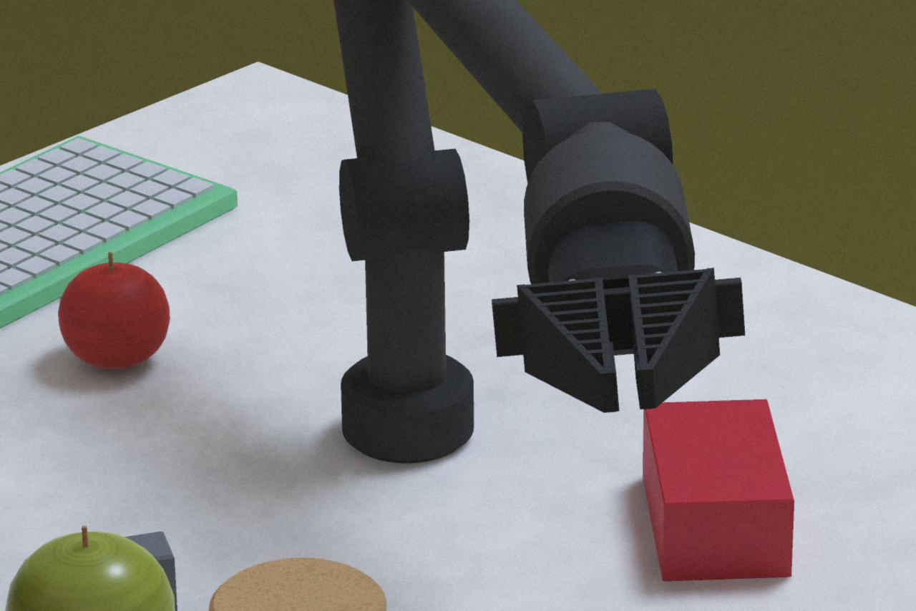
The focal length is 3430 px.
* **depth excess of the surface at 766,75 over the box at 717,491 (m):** 2.50
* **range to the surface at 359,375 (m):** 1.77
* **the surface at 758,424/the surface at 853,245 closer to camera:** surface at 758,424
